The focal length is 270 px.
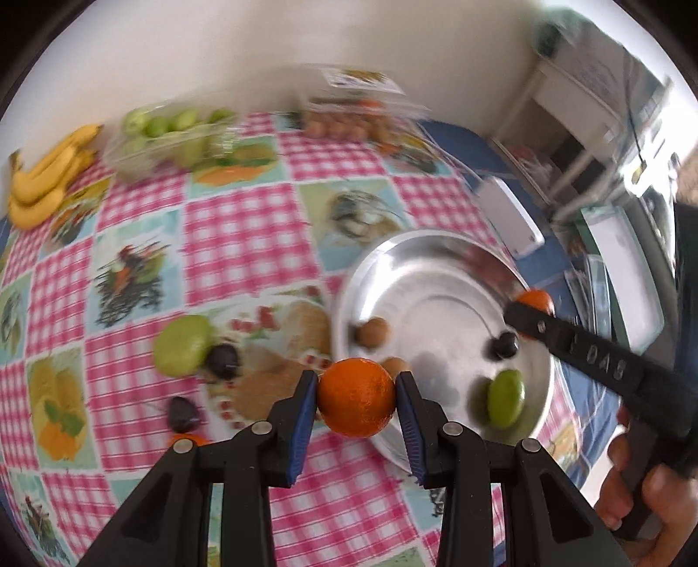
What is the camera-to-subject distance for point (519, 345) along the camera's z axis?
25.9 centimetres

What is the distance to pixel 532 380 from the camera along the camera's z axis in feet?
0.773

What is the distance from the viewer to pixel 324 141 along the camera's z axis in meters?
0.329

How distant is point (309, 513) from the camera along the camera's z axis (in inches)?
6.23

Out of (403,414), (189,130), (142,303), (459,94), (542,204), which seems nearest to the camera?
(403,414)

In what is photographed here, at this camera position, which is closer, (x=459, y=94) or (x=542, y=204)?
(x=459, y=94)

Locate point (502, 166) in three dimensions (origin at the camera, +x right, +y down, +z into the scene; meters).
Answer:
(0.313, -0.296, 0.444)

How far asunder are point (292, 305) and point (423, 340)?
12.1 cm

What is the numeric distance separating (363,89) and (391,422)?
1.258 feet

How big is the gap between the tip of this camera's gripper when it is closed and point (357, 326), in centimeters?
8.9

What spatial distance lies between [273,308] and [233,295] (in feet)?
0.122

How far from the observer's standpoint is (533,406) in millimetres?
214

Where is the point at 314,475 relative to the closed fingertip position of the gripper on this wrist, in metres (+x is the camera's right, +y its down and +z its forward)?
(-0.030, 0.093, 0.042)

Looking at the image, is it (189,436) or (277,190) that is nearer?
(189,436)

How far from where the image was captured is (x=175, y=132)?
232 mm

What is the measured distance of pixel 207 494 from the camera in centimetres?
5.6

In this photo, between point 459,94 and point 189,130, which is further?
point 459,94

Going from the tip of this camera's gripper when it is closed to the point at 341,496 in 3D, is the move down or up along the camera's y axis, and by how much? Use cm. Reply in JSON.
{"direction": "down", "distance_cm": 11.2}

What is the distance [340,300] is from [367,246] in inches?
3.59

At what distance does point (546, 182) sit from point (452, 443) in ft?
2.222

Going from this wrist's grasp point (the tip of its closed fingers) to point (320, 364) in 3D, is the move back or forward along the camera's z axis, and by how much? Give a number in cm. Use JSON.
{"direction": "forward", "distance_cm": 8.0}

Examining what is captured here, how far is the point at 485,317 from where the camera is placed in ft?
0.874

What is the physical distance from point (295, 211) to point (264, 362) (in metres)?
0.157

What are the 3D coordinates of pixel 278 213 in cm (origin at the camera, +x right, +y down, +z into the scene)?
(-7.7, -9.6, 25.6)

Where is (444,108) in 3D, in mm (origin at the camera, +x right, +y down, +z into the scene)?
(191, -416, 426)

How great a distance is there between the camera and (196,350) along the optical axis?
16.4 cm

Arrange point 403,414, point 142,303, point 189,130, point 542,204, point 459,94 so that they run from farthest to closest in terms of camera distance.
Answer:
1. point 542,204
2. point 459,94
3. point 189,130
4. point 142,303
5. point 403,414
